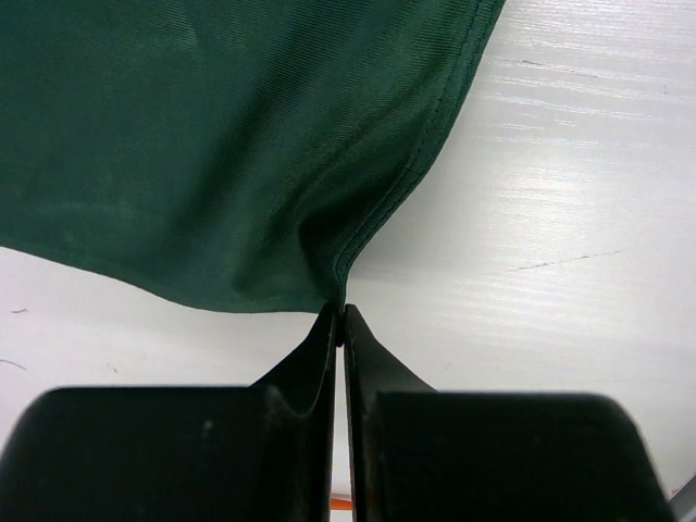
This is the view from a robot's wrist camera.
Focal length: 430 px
> Between the point at (21, 50) and the point at (675, 160), how far is it, in centimetres? Format: JSON
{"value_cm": 20.4}
> Give me the depth of the point at (233, 21). Give it in centimetres. Format: JSON
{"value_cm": 12.1}
> Do you think the point at (3, 337) or the point at (675, 160) is closer to the camera? Format: JSON
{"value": "point at (675, 160)"}
> How far off is the point at (605, 38) from whoever took this picture, in centimetres? Format: JSON
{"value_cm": 10.8}
